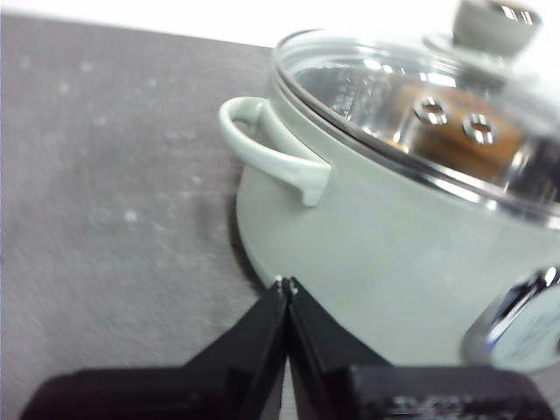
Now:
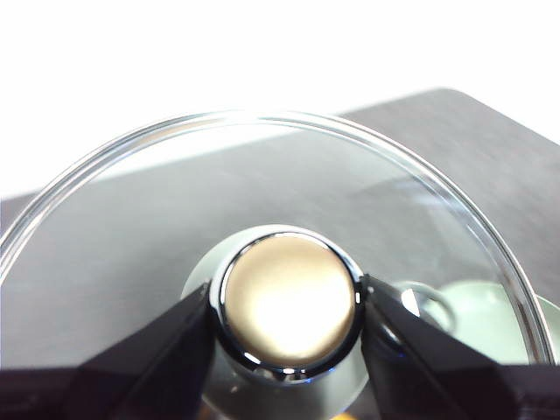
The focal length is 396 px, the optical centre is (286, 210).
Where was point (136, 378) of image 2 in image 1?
on the gripper
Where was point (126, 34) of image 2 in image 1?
out of view
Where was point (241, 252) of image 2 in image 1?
moved
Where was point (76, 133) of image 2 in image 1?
out of view
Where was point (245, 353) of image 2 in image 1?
moved
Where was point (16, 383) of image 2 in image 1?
on the gripper
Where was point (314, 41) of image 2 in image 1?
out of view
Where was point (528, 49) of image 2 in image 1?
out of view
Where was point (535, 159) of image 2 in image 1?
out of view
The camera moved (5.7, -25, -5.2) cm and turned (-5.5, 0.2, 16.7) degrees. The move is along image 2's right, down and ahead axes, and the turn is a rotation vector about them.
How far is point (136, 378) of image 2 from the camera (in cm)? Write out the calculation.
Match in image 1: it moves with the camera, so can't triangulate
Depth by eye ≈ 7.4 cm
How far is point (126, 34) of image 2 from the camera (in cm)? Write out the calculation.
Match in image 1: out of view, so can't triangulate
Depth by eye ≈ 58.7 cm
